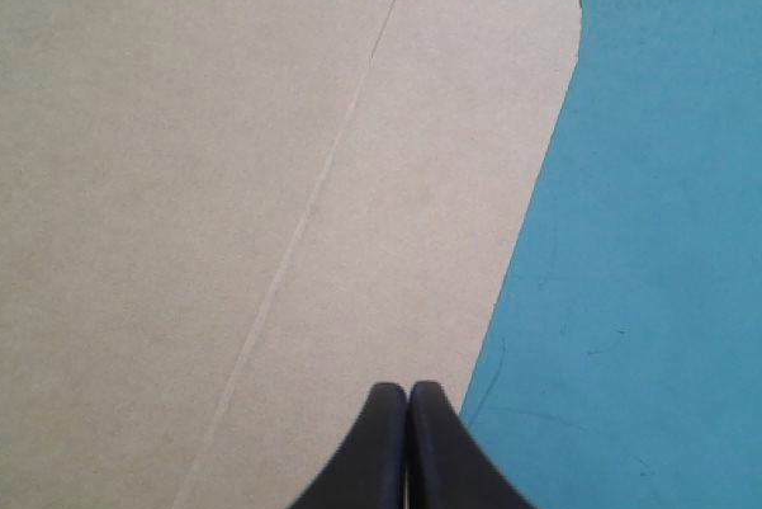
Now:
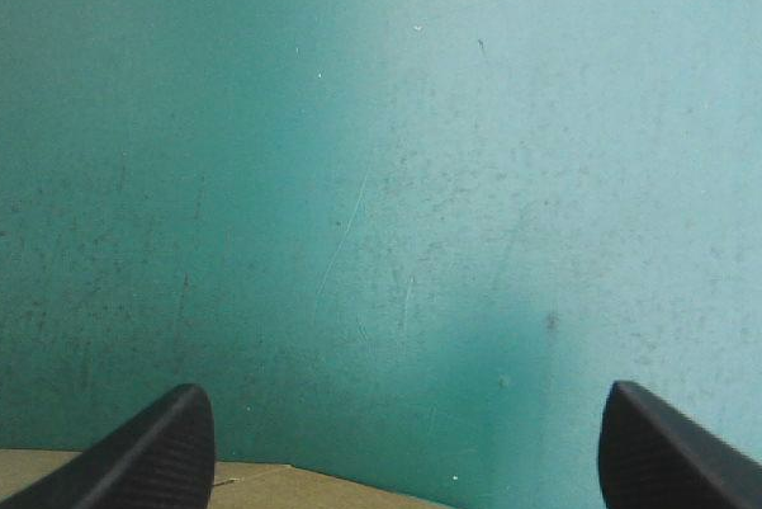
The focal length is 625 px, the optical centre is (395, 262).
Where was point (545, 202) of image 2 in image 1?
out of view
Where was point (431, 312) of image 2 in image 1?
out of view
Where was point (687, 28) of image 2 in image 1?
out of view
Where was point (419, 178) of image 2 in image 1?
out of view
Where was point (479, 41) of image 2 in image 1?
out of view
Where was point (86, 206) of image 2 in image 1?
out of view
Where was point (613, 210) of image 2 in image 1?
out of view
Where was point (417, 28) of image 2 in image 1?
out of view
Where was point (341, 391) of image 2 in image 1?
out of view
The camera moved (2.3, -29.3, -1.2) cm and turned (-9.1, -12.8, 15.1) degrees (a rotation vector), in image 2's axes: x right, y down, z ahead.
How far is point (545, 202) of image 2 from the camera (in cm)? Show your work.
Match in image 1: out of view, so can't triangulate
Depth ≈ 31.1 cm
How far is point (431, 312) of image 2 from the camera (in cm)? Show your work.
Match in image 1: out of view, so can't triangulate
Depth ≈ 31.6 cm
